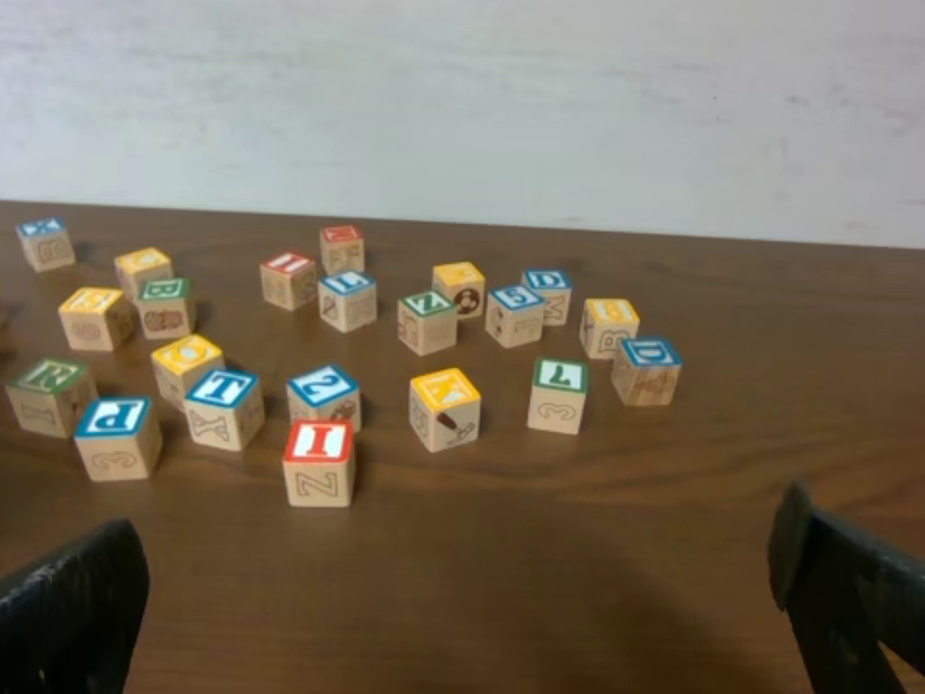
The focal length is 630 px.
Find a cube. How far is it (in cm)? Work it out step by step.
Location: (446, 401)
Opposite edges: (435, 372), (454, 445)
Span in the image = sqrt((454 - 435)^2 + (445 - 372)^2) = 75 px
Actual span ≈ 4.1 cm
Depth = focal length * actual span / span in the image = 630 * 4.1 / 75 = 34.4 cm
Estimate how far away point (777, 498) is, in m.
0.319
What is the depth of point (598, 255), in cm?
55.6
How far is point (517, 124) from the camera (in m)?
0.560
